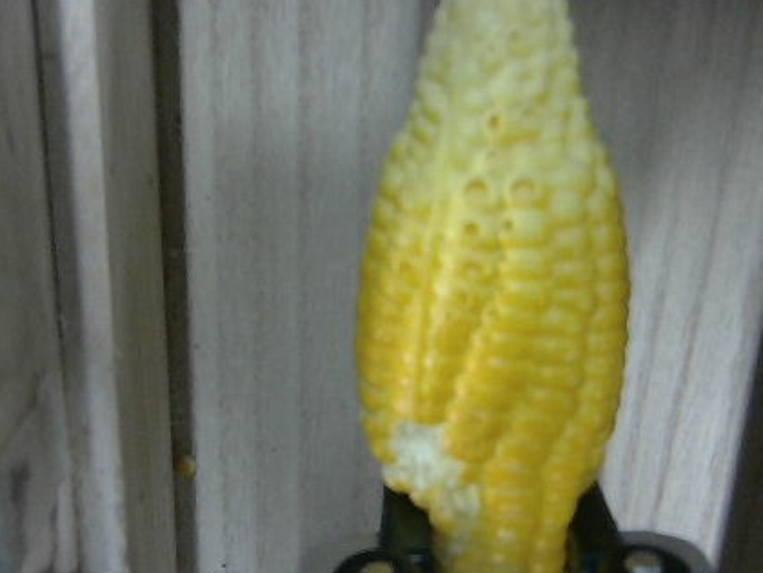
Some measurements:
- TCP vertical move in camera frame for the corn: up
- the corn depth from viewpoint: 12 cm
